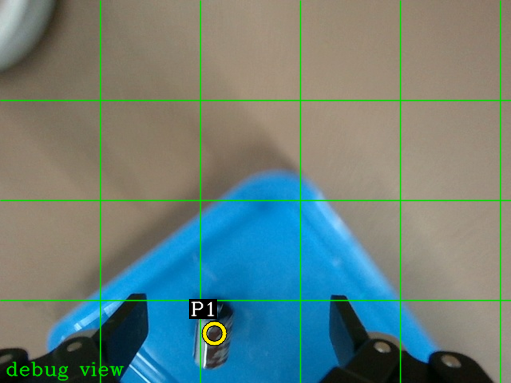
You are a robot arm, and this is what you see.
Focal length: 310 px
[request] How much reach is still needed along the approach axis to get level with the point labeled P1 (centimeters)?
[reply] roughly 9.3 cm
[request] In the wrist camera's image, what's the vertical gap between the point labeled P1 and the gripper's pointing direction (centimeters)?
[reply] 6.5 cm down
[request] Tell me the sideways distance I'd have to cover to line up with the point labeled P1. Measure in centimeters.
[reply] 2.7 cm to the left
